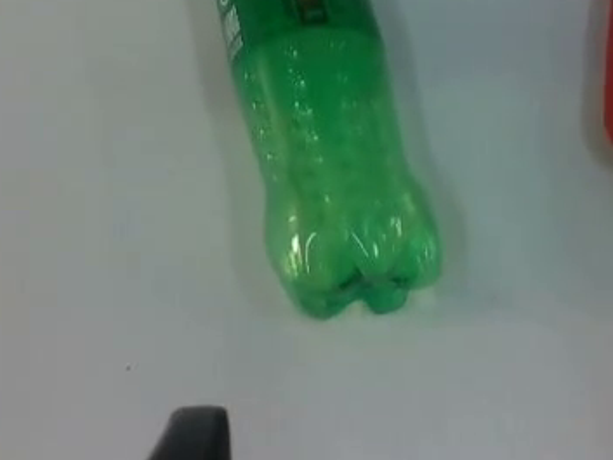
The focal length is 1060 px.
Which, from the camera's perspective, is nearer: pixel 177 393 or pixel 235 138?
pixel 177 393

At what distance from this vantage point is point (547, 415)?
1.278ft

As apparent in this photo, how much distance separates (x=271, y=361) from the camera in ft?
1.306

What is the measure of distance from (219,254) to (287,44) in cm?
8.7

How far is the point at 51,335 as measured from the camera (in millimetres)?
403

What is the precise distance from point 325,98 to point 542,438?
14.3 cm

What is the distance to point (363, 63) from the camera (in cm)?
38.8

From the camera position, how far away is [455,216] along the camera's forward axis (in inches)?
16.51

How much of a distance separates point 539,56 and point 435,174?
0.232ft

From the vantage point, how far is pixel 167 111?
440 millimetres

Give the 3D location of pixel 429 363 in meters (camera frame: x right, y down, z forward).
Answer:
(0.045, 0.049, 0.397)

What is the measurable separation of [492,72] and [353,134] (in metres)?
0.095

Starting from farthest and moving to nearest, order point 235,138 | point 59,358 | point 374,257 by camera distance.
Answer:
point 235,138 → point 59,358 → point 374,257

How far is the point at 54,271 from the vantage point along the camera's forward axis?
0.413 meters

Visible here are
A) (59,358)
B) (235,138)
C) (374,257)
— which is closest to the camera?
(374,257)

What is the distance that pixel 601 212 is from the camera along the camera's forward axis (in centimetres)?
41.9

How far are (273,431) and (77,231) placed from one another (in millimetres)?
111

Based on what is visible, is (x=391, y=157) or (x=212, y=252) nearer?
(x=391, y=157)

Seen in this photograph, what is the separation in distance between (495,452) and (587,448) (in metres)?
0.032

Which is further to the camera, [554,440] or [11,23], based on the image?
[11,23]

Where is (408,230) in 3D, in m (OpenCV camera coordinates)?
(0.035, 0.000, 0.371)

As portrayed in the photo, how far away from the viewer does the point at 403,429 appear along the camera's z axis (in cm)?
38.8

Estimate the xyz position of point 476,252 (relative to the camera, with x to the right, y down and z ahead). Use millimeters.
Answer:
(65, 9, 414)
